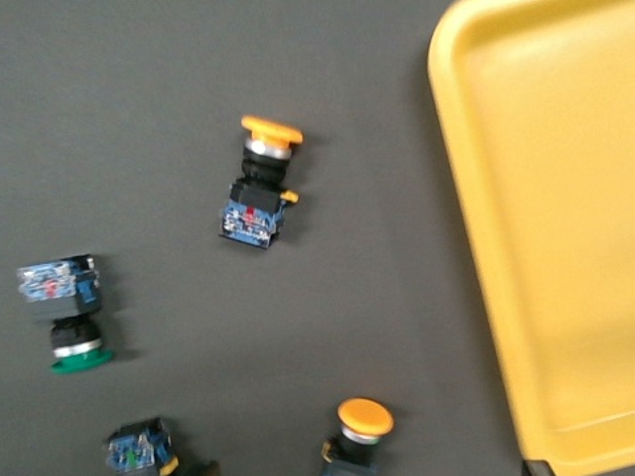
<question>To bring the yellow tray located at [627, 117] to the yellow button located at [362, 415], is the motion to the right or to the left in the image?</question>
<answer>left</answer>
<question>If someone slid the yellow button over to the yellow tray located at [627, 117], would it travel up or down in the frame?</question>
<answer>up</answer>
